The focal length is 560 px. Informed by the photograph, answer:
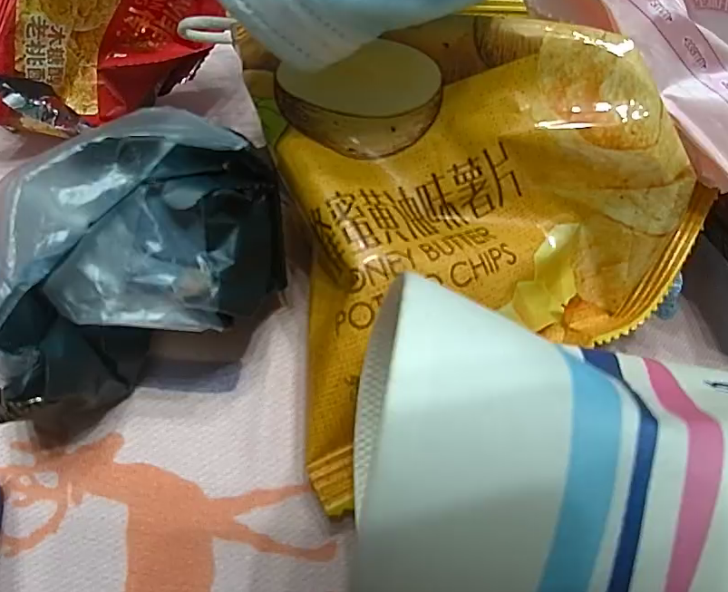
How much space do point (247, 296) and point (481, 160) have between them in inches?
2.46

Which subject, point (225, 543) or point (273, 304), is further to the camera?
point (273, 304)

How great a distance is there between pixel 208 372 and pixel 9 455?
52 millimetres

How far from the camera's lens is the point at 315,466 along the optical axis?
11.3 centimetres

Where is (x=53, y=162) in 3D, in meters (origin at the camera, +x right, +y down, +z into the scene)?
(-0.065, -0.030, 0.104)

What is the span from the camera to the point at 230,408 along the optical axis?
0.408ft

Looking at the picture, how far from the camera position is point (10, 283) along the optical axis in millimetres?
93

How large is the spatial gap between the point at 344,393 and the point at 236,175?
52 millimetres

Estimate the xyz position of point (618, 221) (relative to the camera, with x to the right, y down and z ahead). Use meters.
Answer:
(0.063, -0.018, 0.125)

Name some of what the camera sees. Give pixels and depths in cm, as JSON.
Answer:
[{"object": "red snack wrapper", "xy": [77, 35], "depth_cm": 17.2}, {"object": "yellow chip bag", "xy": [486, 180], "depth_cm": 12.5}, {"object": "crumpled black bag", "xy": [133, 251], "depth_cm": 10.9}, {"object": "striped paper cup", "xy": [640, 508], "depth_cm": 6.2}]

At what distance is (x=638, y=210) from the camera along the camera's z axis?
0.403 feet

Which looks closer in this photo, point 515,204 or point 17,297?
point 17,297

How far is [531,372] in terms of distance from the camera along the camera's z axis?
7.2cm

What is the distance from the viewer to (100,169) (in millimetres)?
106

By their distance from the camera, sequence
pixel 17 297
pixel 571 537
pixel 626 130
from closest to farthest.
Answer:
pixel 571 537 < pixel 17 297 < pixel 626 130

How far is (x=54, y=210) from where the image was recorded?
0.10 meters

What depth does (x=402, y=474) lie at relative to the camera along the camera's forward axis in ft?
0.21

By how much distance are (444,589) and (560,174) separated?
94mm
